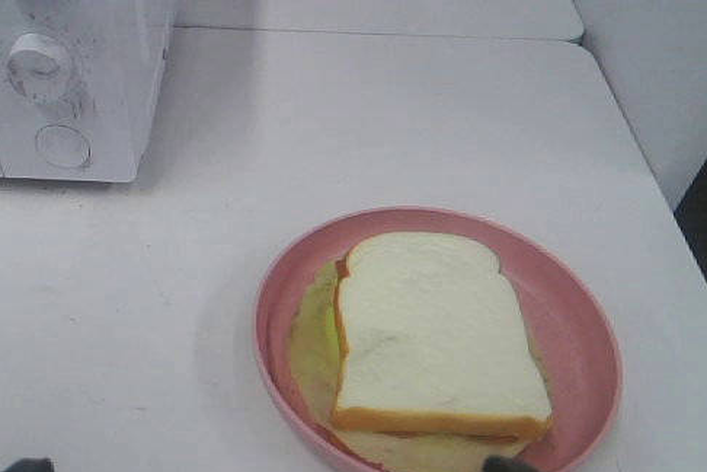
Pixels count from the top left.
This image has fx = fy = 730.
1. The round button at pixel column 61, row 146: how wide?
3.5 cm
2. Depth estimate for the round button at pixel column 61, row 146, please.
49.5 cm
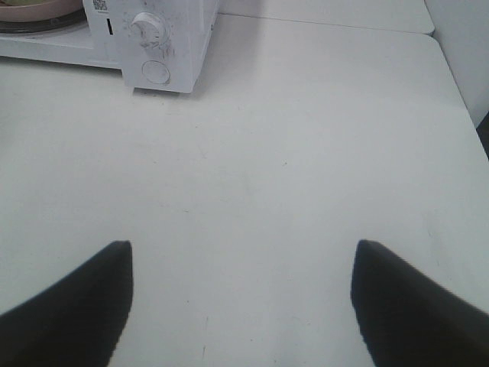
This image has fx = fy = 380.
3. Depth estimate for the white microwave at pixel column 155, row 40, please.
43.9 cm
